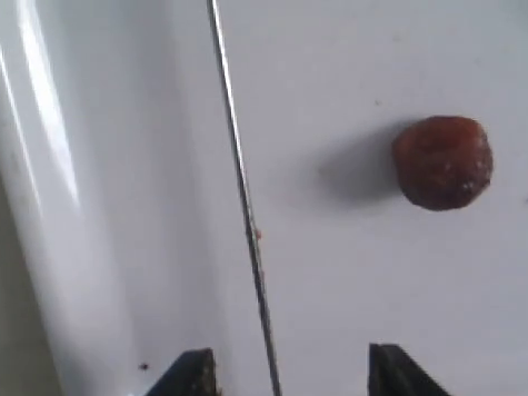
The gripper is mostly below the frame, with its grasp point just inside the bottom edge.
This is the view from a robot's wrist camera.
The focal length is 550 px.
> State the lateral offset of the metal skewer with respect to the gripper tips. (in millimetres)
left: 10 millimeters
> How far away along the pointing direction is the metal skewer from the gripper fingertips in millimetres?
about 37 millimeters
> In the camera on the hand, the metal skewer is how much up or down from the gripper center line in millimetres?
up: 22 millimeters
